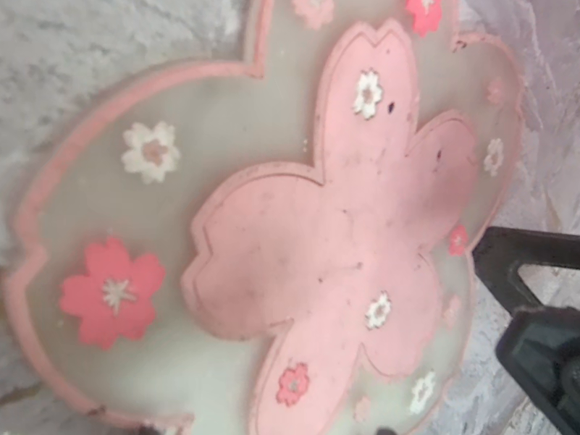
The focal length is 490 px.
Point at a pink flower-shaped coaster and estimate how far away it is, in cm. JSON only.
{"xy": [255, 217], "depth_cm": 9.8}
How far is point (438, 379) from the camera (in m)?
0.169
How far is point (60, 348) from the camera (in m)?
0.079
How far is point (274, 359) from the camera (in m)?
0.111
